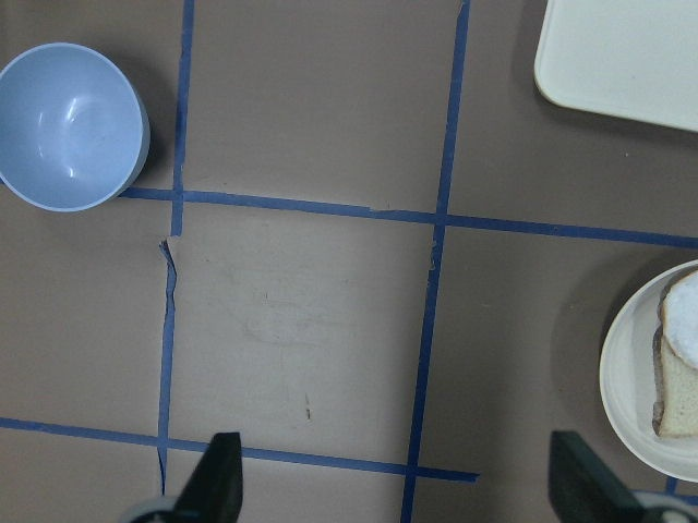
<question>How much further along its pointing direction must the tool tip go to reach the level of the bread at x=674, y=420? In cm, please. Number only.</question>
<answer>27.2</answer>
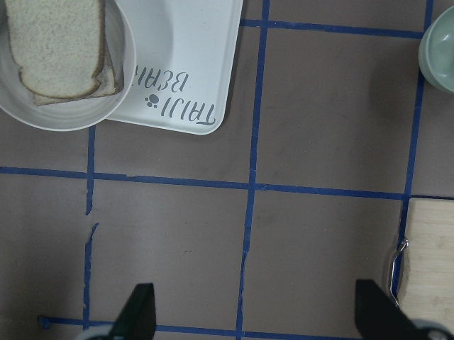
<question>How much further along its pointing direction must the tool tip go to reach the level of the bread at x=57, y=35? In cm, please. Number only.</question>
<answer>27.5</answer>
